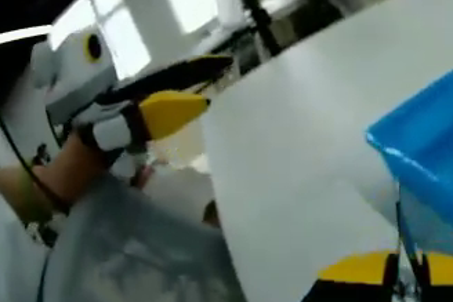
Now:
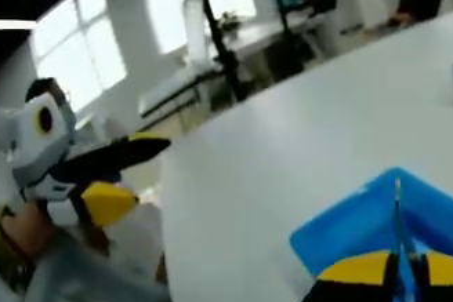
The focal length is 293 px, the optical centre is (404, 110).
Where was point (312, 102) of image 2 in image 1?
[356, 42]
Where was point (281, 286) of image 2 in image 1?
[349, 197]
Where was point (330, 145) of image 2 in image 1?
[383, 71]
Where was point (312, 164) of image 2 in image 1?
[368, 88]
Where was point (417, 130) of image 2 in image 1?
out of view
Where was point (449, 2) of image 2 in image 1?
out of view
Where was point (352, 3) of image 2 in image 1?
out of view
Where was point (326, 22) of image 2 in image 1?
out of view
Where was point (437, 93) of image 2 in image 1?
out of view
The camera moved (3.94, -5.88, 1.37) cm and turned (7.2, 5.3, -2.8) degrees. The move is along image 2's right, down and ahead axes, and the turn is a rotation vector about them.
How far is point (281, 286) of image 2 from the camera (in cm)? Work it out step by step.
Same point in image 1: (349, 197)
Lens distortion: too large to triangulate
Depth by eye ≈ 22.2 cm
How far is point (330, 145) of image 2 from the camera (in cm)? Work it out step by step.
Same point in image 1: (383, 71)
Lens distortion: small
With the camera's turn undone = (383, 71) rotated by (-7.2, -5.3, 2.8) degrees = (357, 106)
Parallax in y = 106 - 145 = -39 px
Pixels from centre = 106 - 110 = -4 px
Depth = (focal length * move down - pixels from centre * move ahead) / parallax = (293 * (-5.88) - (-4) * 1.37) / (-39) = (-1722.84 - (-5.48)) / (-39) = -1717.36 / (-39) = 44.0 cm
